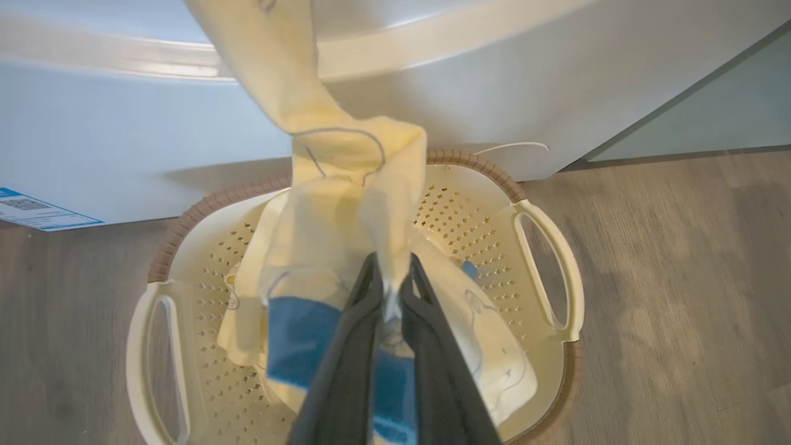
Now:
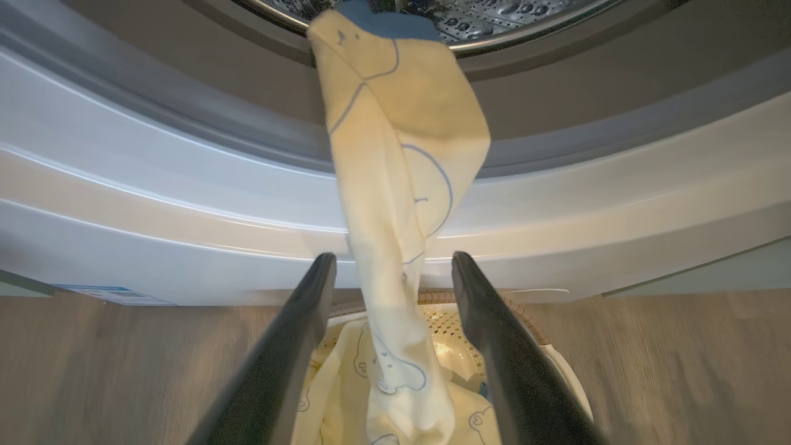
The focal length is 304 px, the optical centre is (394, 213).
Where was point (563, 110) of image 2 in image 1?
out of view
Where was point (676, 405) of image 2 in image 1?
[667, 276]
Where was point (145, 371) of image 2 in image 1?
[87, 299]
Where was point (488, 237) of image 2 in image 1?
[420, 27]
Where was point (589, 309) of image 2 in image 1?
[572, 186]
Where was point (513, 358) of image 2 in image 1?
on the gripper
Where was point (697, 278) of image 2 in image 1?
[693, 116]
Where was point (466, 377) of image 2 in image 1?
[441, 265]
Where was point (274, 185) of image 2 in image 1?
out of view
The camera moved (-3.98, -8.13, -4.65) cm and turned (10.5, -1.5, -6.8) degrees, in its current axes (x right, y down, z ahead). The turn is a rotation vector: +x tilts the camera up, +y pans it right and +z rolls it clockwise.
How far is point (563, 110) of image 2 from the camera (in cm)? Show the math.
Match in image 1: out of view, so can't triangulate
Depth ≈ 13.8 cm
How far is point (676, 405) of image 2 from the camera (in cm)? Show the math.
Match in image 1: (667, 276)
Lens distortion: too large to triangulate
Depth ≈ 43.9 cm
